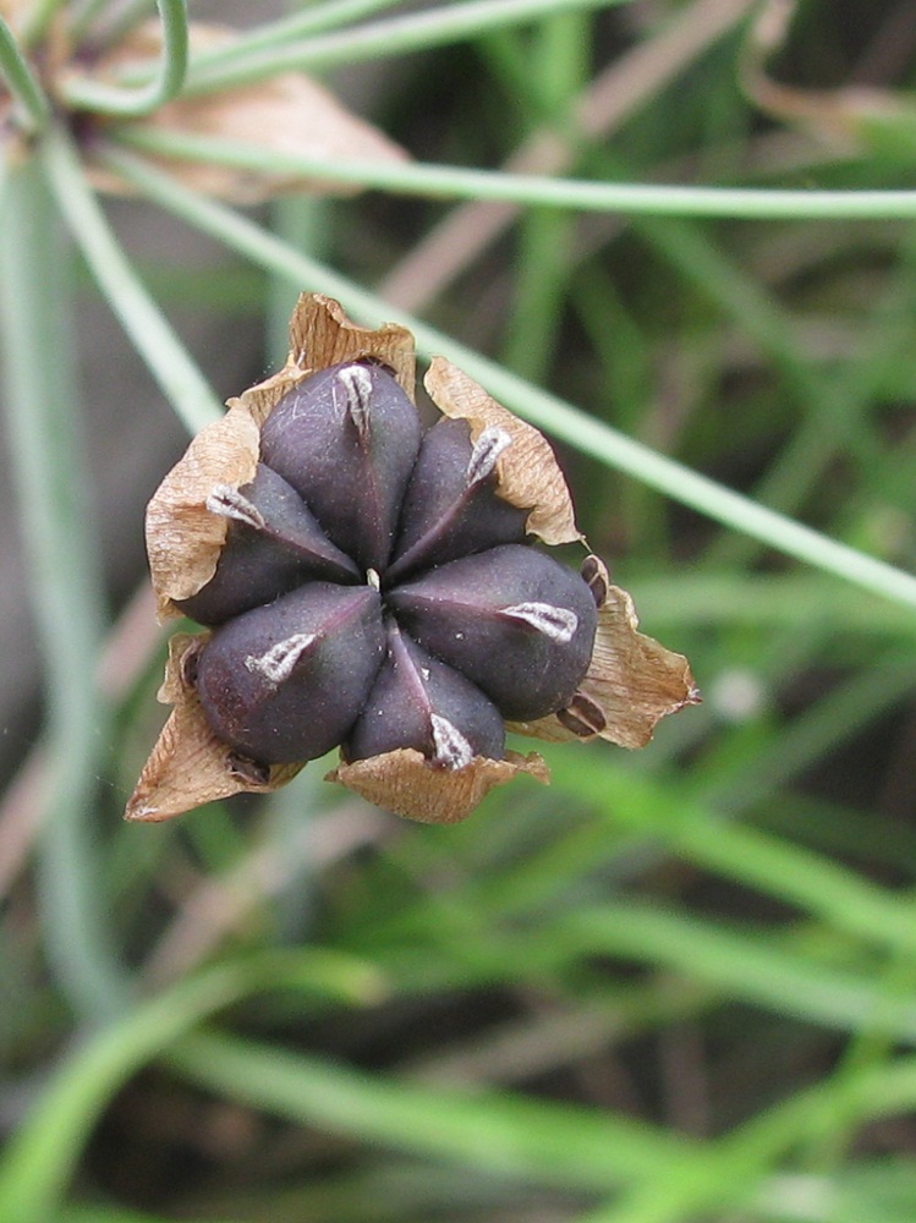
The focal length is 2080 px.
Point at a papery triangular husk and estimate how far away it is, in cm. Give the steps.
Position in the image: (250, 122)
Edge pixels: (93, 76), (404, 159)
Size in pixels = √((404 - 93)² + (159 - 76)²) = 322 px
Real size ≈ 1.8 cm
Depth = focal length × real size / size in pixels = 2080 × 1.8 / 322 = 11.6 cm
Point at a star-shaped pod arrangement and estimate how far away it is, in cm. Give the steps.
Position in the image: (382, 593)
Edge pixels: (166, 476), (651, 735)
Size in pixels = √((651 - 166)² + (735 - 476)²) = 550 px
Real size ≈ 2.0 cm
Depth = focal length × real size / size in pixels = 2080 × 2.0 / 550 = 7.6 cm
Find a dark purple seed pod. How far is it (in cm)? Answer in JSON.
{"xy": [346, 454], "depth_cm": 7.5}
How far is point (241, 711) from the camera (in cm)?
7.4
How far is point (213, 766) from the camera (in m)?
0.076
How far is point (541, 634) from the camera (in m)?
0.074
